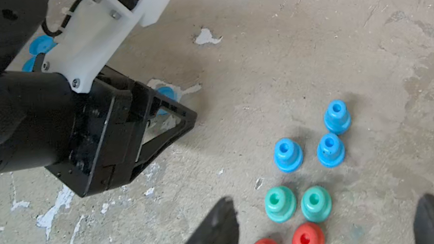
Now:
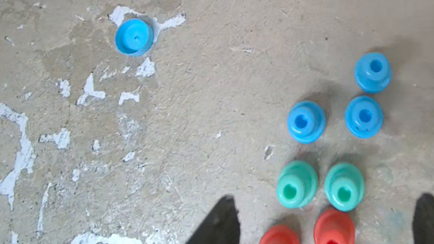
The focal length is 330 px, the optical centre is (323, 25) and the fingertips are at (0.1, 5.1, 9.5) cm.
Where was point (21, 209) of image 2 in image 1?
[55, 238]
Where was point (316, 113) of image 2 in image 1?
[295, 147]
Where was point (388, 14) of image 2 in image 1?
[349, 80]
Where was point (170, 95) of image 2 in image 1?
[185, 143]
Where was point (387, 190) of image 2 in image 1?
[350, 209]
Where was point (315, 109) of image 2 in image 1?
[295, 144]
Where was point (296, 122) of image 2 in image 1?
[279, 149]
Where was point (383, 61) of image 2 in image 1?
[342, 105]
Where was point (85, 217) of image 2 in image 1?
[108, 242]
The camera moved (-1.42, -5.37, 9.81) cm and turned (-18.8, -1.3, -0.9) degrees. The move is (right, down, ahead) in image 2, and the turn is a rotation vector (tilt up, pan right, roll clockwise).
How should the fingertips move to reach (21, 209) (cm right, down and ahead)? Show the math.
Same point in image 1: (55, 238)
Lens distortion: small
With the camera's turn undone = (55, 238) rotated by (18.8, 1.3, 0.9) degrees = (99, 102)
Shift in y = 102 − 209 = -107 px
Pixels from centre = 102 − 25 = 77 px
Depth = (focal length × move down − pixels from centre × move ahead) ÷ shift = (330 × (-5.37) − 77 × 9.81) ÷ (-107) = (-1772.1 − 755.37) ÷ (-107) = -2527.47 ÷ (-107) = 23.6 cm
Right of the camera ≈ -21.7 cm
Down from the camera ≈ 12.3 cm
Offset = (right, down, depth) − fingertips = (-21.7, 12.3, 23.6) − (0.1, 5.1, 9.5) = (-21.8, 7.2, 14.1) cm
Would the fingertips close on that exact spot? no
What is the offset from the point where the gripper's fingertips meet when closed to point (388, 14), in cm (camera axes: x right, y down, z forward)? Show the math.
Same point in image 1: (349, 80)
Lens distortion: small, but non-square pixels can throw off triangulation
Depth by eye ≈ 25.2 cm
Right of the camera = (x − centre x) × depth ÷ focal length = (388 − 323) × 25.2 ÷ 330 = 5.0 cm
Down from the camera = (y − centre y) × depth ÷ focal length = (14 − 25) × 25.2 ÷ 330 = -0.8 cm
Offset = (right, down, depth) − fingertips = (5.0, -0.8, 25.2) − (0.1, 5.1, 9.5) = (4.9, -5.9, 15.7) cm
Would the fingertips close on that exact spot? no
